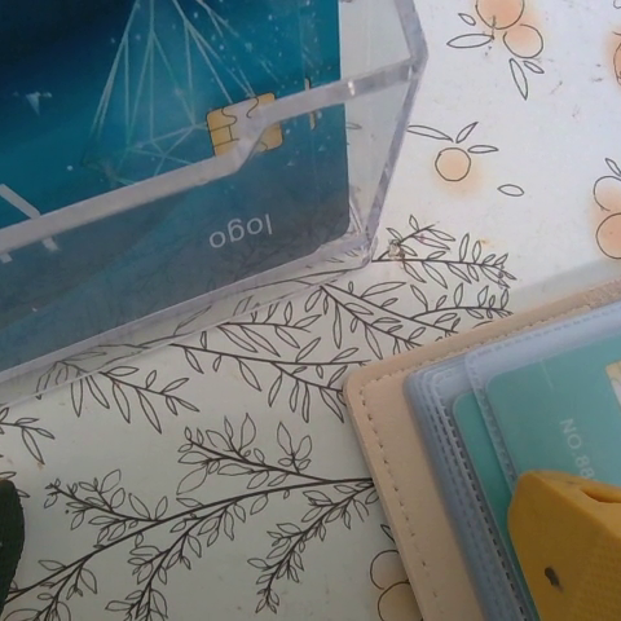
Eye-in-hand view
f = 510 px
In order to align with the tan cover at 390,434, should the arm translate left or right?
Right.
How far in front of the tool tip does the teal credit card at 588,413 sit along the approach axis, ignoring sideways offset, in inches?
0.5 in.
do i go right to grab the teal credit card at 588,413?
Yes.
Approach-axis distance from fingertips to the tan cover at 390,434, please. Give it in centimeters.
1.3 cm.
